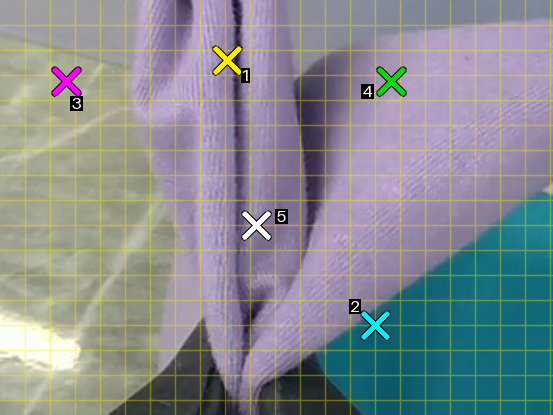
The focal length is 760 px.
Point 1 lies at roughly 0.110 m from the camera.
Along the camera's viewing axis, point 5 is 0.109 m out.
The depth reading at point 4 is 0.132 m.
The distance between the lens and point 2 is 0.342 m.
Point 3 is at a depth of 0.398 m.
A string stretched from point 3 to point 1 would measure 0.308 m.
